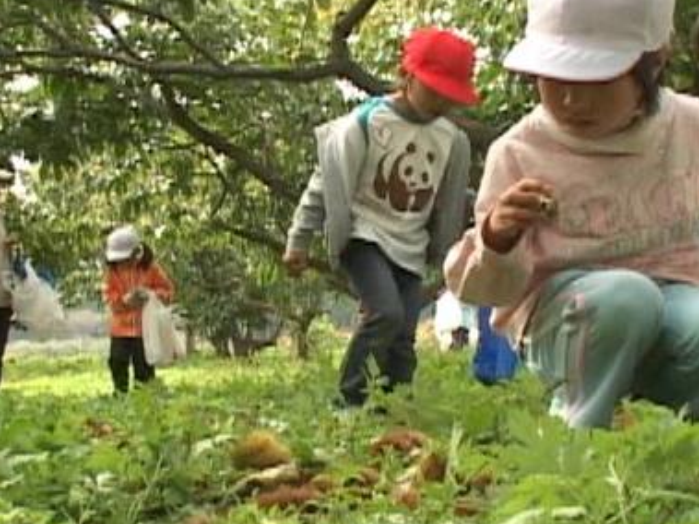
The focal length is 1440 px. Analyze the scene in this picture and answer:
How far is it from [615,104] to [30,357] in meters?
39.7

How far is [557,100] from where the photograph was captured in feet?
8.89

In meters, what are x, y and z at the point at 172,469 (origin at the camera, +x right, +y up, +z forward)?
(-0.33, -0.39, 2.67)

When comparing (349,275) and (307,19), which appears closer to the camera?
(349,275)

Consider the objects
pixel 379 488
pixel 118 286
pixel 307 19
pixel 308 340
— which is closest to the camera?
pixel 379 488

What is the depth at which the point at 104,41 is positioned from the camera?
29.8 feet

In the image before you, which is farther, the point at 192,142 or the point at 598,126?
the point at 192,142

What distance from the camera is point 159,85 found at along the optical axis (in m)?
9.44

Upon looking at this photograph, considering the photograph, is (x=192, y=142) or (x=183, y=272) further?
(x=183, y=272)

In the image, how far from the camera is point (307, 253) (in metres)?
4.95

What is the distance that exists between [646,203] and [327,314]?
3289 cm

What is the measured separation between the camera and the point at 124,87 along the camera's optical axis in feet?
29.5

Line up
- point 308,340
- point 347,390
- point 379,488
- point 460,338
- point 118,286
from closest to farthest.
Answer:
point 379,488, point 347,390, point 118,286, point 460,338, point 308,340

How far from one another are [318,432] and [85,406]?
2.07 m

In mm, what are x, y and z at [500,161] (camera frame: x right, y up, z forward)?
(293, 195, 2824)

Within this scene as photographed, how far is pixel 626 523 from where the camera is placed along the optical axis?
1.67 meters

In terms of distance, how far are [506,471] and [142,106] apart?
7.39m

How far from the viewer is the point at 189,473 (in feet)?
8.77

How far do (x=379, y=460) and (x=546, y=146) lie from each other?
27.9 inches

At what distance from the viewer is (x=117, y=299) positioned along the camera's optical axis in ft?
27.2

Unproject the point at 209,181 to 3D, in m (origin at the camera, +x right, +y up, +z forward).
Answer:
(-1.38, 0.79, 14.11)

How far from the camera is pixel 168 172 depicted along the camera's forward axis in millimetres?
11957

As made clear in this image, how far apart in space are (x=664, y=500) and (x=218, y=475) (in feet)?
3.85
